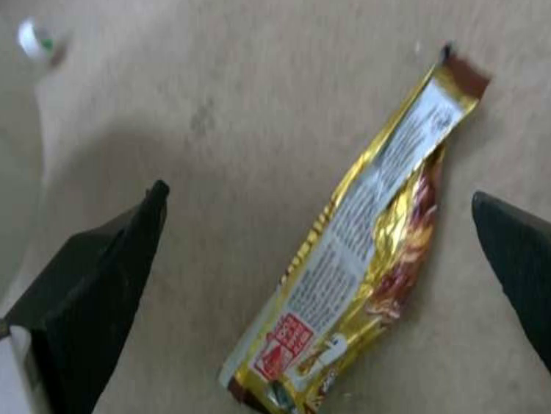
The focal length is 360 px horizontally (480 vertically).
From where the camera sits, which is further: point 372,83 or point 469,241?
point 372,83

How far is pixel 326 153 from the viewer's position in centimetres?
22.5

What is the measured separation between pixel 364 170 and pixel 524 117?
8.6 cm

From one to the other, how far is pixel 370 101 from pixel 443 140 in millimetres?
50

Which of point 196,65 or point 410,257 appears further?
point 196,65

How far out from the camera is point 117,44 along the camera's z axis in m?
0.360

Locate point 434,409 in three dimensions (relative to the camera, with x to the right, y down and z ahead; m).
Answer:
(0.073, 0.070, 0.161)

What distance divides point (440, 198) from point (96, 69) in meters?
0.329

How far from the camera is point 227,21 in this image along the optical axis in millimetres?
303

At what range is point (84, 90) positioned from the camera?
14.06 inches

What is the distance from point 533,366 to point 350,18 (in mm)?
192

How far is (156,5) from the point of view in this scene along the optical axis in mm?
354

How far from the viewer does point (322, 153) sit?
0.226 m

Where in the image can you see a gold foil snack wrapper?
(360,239)

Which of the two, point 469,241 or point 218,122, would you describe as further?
point 218,122

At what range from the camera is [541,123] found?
7.02 inches

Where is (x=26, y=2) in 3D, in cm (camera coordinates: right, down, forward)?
(-31.9, -19.7, 47.6)

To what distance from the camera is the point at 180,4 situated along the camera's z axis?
0.339m
